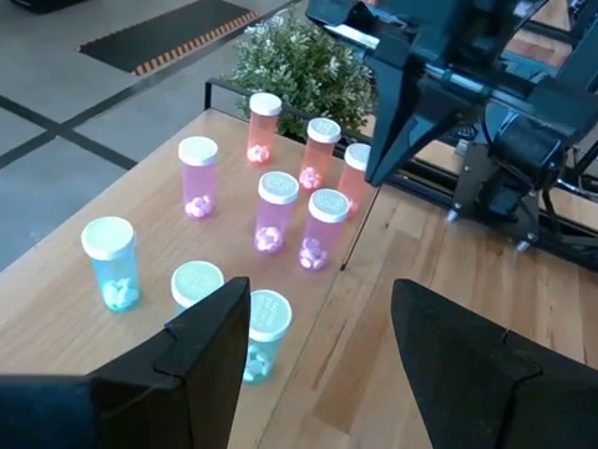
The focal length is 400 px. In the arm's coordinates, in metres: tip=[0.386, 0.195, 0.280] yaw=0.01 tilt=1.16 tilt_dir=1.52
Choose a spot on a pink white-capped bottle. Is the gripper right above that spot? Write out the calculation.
Pink white-capped bottle: at (279, 187)
Spot straight below the gripper: below the picture
Error right in the picture ≈ -0.007 m
Error up in the picture ≈ 0.150 m
Picture right, in the arm's axes = (cos(yaw), sin(yaw)) = (cos(0.01), sin(0.01)) = (1.000, 0.010)
Picture up, in the arm's axes = (-sin(yaw), cos(yaw)) = (-0.010, 1.000)
Move = error right × picture right + error up × picture up = -0.007 × (1.000, 0.010) + 0.150 × (-0.010, 1.000) = (-0.009, 0.150) m
Target = tip + move = (0.386, 0.195) + (-0.009, 0.150) = (0.377, 0.345) m
Length of the move = √((-0.009)² + 0.150²) = 0.150 m
Lined up (within 0.02 m)? 0.150 ≥ 0.02, so no
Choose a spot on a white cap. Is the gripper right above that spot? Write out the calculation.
White cap: at (107, 235)
Spot straight below the gripper: below the picture
Error right in the picture ≈ -0.102 m
Error up in the picture ≈ 0.091 m
Picture right, in the arm's axes = (cos(yaw), sin(yaw)) = (cos(0.01), sin(0.01)) = (1.000, 0.010)
Picture up, in the arm's axes = (-sin(yaw), cos(yaw)) = (-0.010, 1.000)
Move = error right × picture right + error up × picture up = -0.102 × (1.000, 0.010) + 0.091 × (-0.010, 1.000) = (-0.103, 0.090) m
Target = tip + move = (0.386, 0.195) + (-0.103, 0.090) = (0.283, 0.285) m
Length of the move = √((-0.103)² + 0.090²) = 0.137 m
Lined up (within 0.02 m)? 0.137 ≥ 0.02, so no
